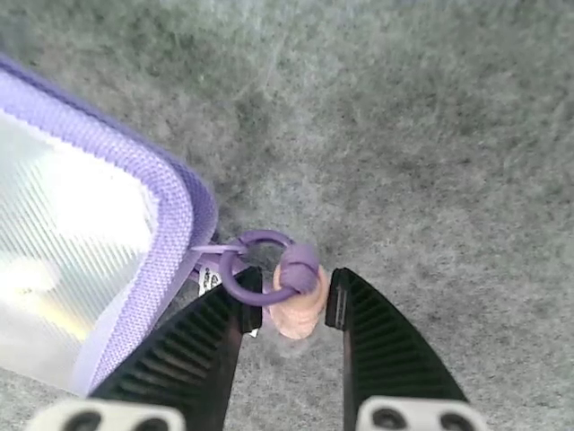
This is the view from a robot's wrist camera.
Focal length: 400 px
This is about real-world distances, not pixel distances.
Measure the straight-line distance from point (102, 96) to point (196, 180). Round it. Answer in a sentence. The segment joining point (102, 96) and point (196, 180) has a length of 5 centimetres.
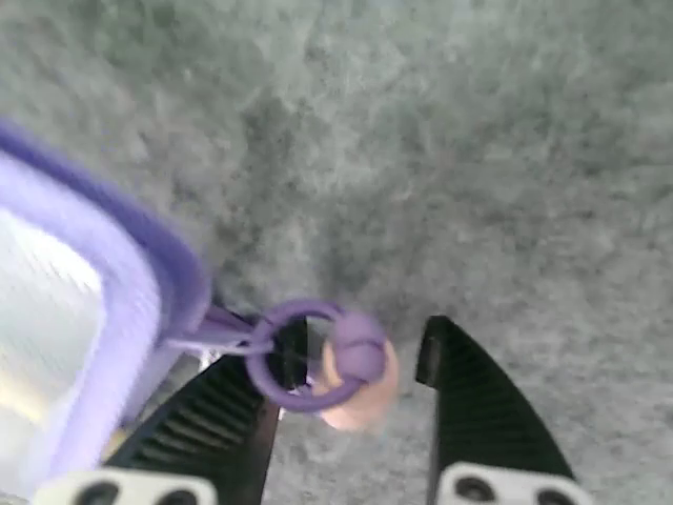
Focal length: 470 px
Measure the straight-line distance from point (98, 130) to point (228, 435). Round it. Answer in a sentence. The segment joining point (98, 130) and point (228, 435) has a length of 7 centimetres.
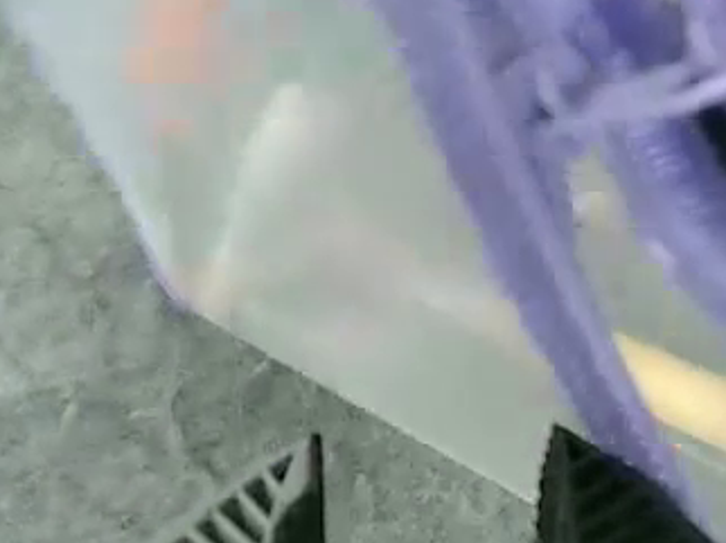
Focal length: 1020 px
Measure the straight-line distance from point (57, 246) to point (14, 429). Round it. Answer in a sentence. The segment joining point (57, 246) and point (14, 429) has a length of 5 centimetres.
